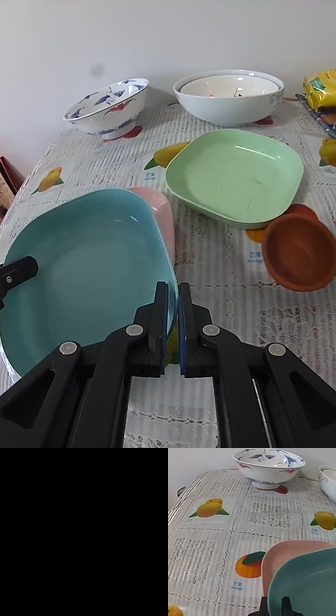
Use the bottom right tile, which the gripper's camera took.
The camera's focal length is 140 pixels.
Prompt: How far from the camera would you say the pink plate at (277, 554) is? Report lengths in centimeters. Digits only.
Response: 19.5

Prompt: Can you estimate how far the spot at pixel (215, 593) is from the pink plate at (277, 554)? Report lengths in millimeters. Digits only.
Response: 101

